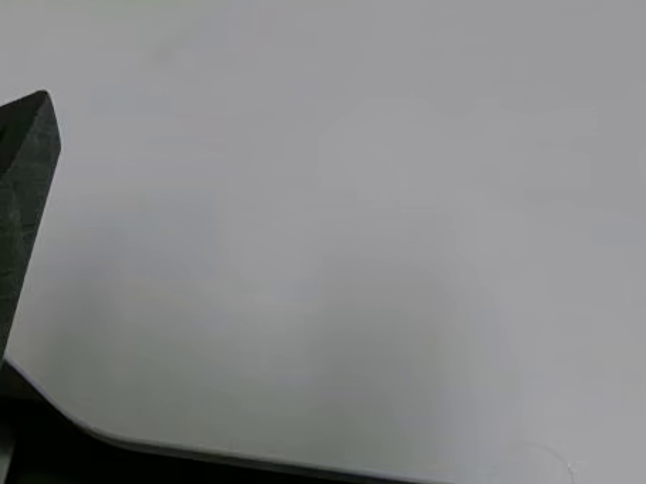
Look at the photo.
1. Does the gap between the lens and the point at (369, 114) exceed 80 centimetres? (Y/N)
N
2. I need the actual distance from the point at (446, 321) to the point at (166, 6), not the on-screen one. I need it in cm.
15.7
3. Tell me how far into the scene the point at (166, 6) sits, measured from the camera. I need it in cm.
34.1
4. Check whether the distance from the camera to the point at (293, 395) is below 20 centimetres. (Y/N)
N
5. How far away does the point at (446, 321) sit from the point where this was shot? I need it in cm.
29.6
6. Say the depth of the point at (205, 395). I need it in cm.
28.6
